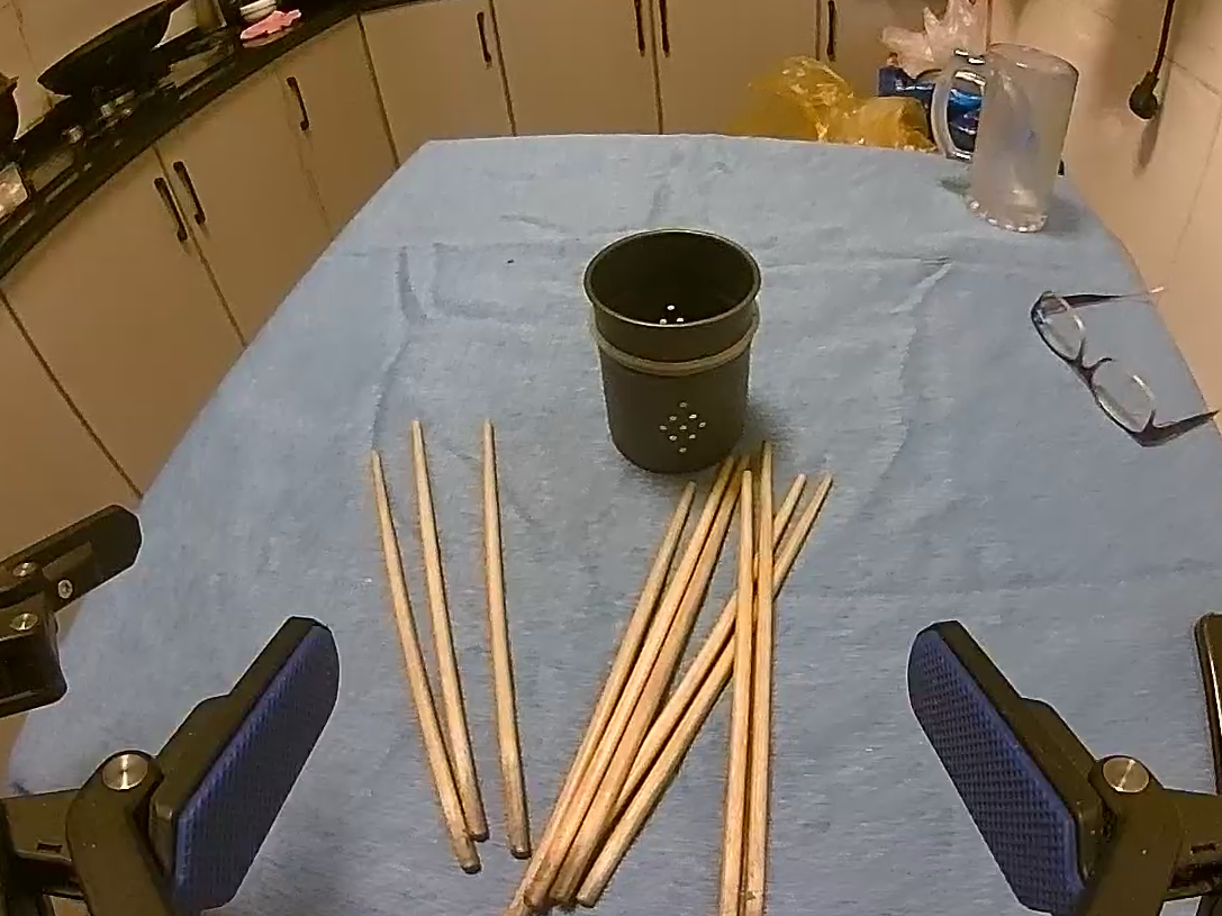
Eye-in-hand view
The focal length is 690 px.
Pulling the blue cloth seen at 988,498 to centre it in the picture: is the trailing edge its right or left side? right
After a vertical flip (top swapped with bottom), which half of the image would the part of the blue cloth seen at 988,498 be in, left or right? right
